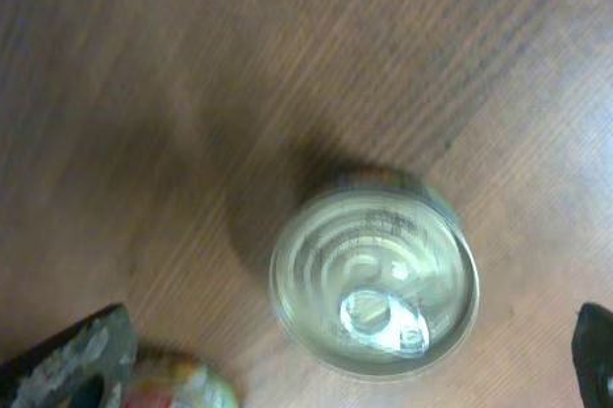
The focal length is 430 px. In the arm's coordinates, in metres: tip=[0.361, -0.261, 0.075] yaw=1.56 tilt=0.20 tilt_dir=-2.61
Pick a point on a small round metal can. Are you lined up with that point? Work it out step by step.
Small round metal can: pixel (374, 271)
Going straight down, the gripper lands at: (373, 228)
Error right in the picture ≈ 0.000 m
Error up in the picture ≈ -0.017 m
Picture right, in the arm's axes = (cos(yaw), sin(yaw)) = (cos(1.56), sin(1.56)) = (0.011, 1.000)
Picture up, in the arm's axes = (-sin(yaw), cos(yaw)) = (-1.000, 0.011)
Move = error right · picture right + error up · picture up = 0.000 · (0.011, 1.000) + (-0.017) · (-1.000, 0.011) = (0.017, 0.000) m
New position = tip + move = (0.361, -0.261) + (0.017, 0.000) = (0.378, -0.261) m
Length of the move = √(0.017² + 0.000²) = 0.017 m
Lined up (within 0.02 m)? 0.017 < 0.02, so yes
